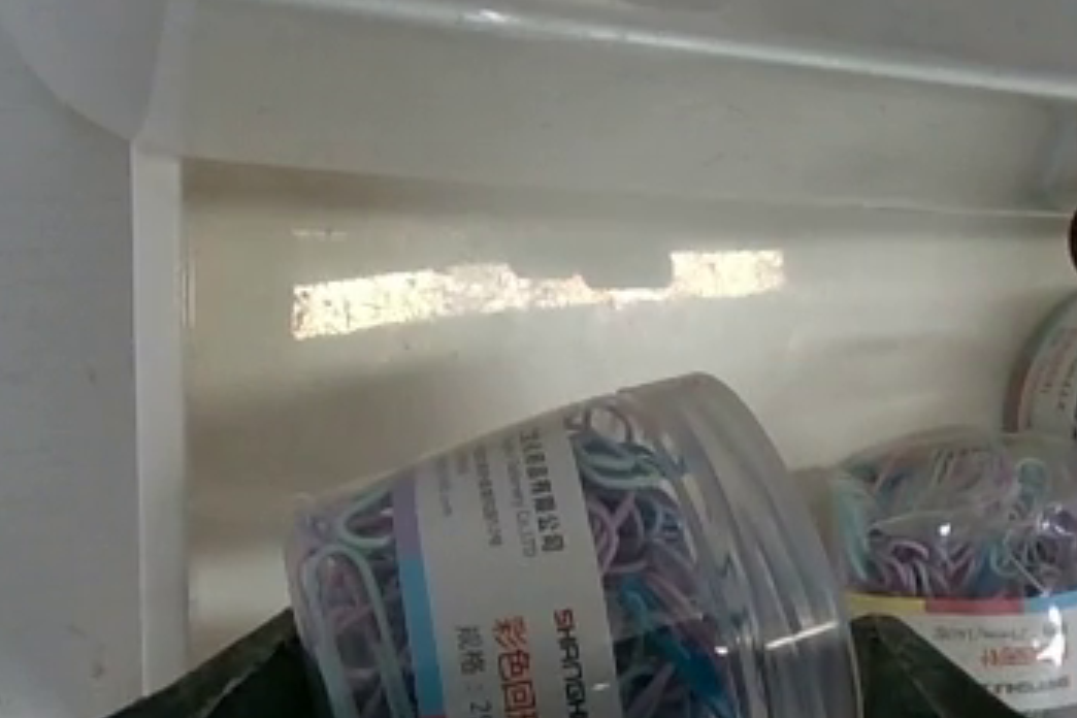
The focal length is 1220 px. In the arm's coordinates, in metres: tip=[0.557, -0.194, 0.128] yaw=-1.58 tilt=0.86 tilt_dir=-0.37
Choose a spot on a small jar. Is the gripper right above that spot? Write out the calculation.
Small jar: pixel (580, 639)
Going straight down, the gripper lands at: (598, 634)
Offset right in the image ~ -0.011 m
Offset up in the image ~ 0.005 m
Image right, in the arm's axes = (cos(yaw), sin(yaw)) = (cos(-1.58), sin(-1.58)) = (-0.009, -1.000)
Image up, in the arm's axes = (-sin(yaw), cos(yaw)) = (1.000, -0.009)
Move = offset right * image right + offset up * image up = -0.011 * (-0.009, -1.000) + 0.005 * (1.000, -0.009) = (0.005, 0.011) m
Target = tip + move = (0.557, -0.194) + (0.005, 0.011) = (0.562, -0.183) m
Length of the move = sqrt(0.005**2 + 0.011**2) = 0.012 m
Lined up (within 0.02 m)? 0.012 < 0.02, so yes
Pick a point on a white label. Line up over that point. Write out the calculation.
White label: pixel (496, 561)
Going straight down, the gripper lands at: (598, 634)
Offset right in the image ~ -0.018 m
Offset up in the image ~ 0.013 m
Image right, in the arm's axes = (cos(yaw), sin(yaw)) = (cos(-1.58), sin(-1.58)) = (-0.009, -1.000)
Image up, in the arm's axes = (-sin(yaw), cos(yaw)) = (1.000, -0.009)
Move = offset right * image right + offset up * image up = -0.018 * (-0.009, -1.000) + 0.013 * (1.000, -0.009) = (0.013, 0.018) m
Target = tip + move = (0.557, -0.194) + (0.013, 0.018) = (0.570, -0.176) m
Length of the move = sqrt(0.013**2 + 0.018**2) = 0.022 m
Lined up before the move (within 0.02 m)? 0.022 >= 0.02, so no
